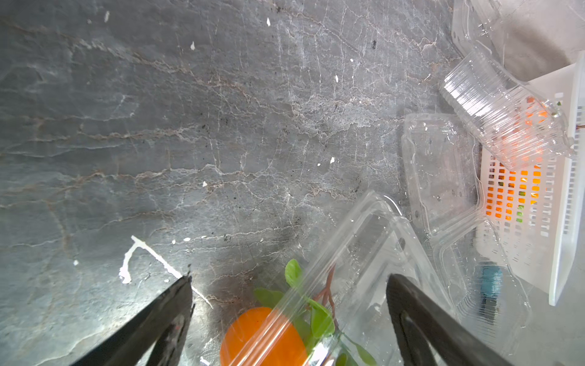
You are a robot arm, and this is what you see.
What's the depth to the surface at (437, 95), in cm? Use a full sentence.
The range from the camera to the surface at (437, 95) is 28.3 centimeters.
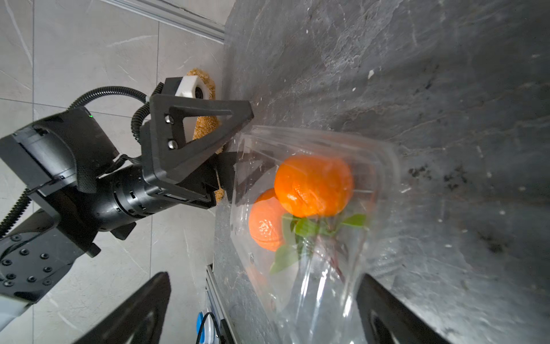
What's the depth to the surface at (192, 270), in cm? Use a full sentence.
The range from the camera to the surface at (192, 270) is 62.6 centimeters.
